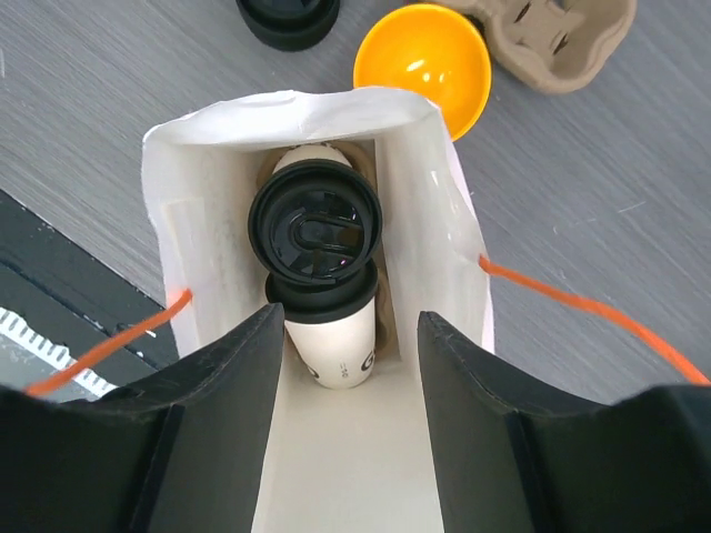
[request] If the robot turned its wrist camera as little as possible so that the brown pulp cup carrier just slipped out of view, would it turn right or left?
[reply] left
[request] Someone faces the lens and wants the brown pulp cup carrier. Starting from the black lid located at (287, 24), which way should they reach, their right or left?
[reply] left
